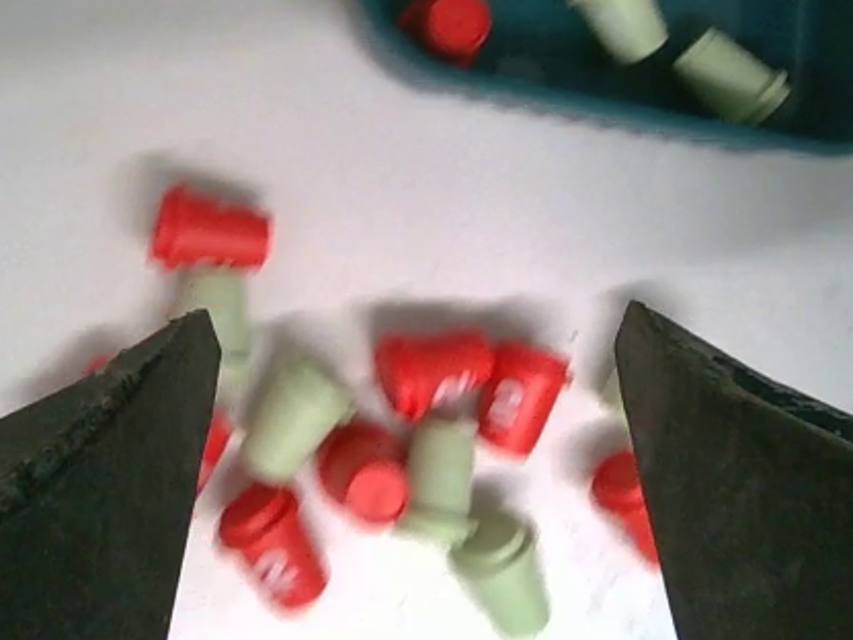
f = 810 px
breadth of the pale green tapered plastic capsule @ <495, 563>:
3.2 cm
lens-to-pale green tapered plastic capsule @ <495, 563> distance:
31.2 cm
